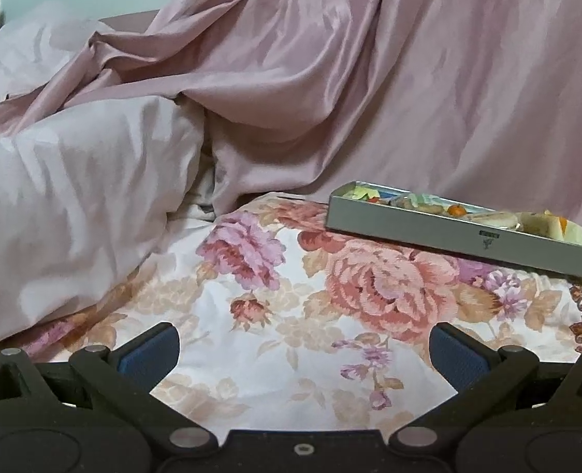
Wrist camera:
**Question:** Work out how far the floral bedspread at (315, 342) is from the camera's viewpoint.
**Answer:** It's 35.7 centimetres away.

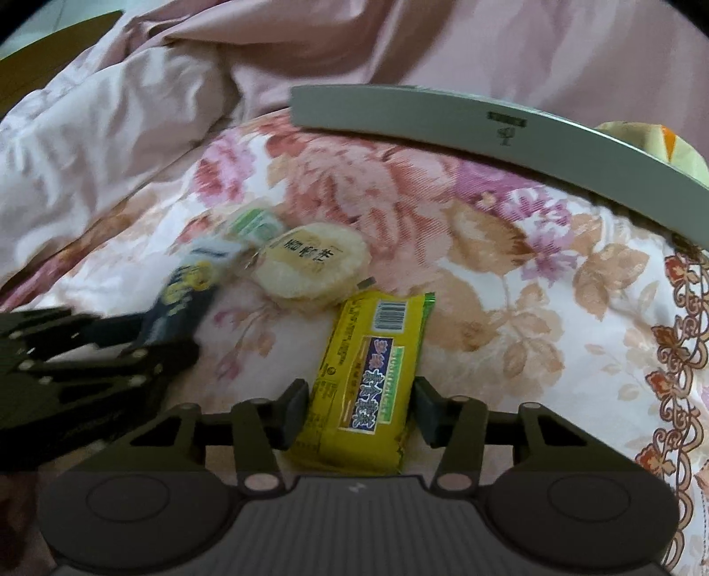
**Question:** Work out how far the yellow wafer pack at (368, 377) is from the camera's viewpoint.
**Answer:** It's 14.0 centimetres away.

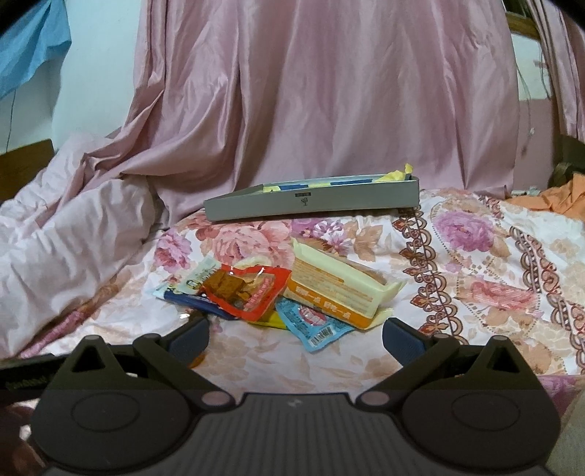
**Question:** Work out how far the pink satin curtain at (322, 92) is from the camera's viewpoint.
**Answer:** It's 59.9 centimetres away.

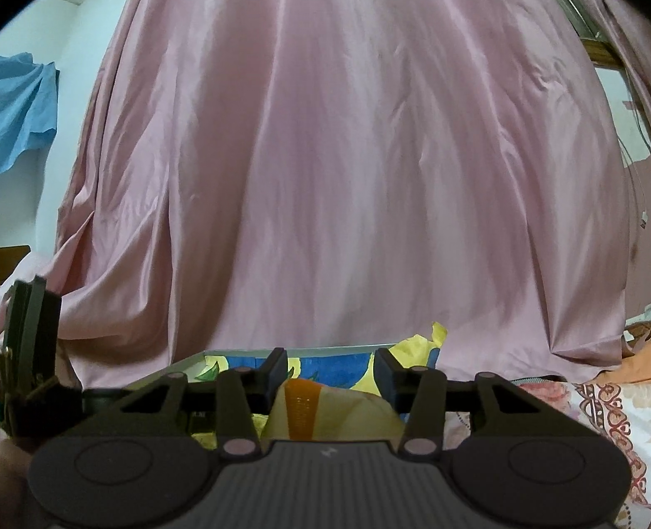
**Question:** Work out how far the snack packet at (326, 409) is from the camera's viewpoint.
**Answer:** It's 10.4 centimetres away.

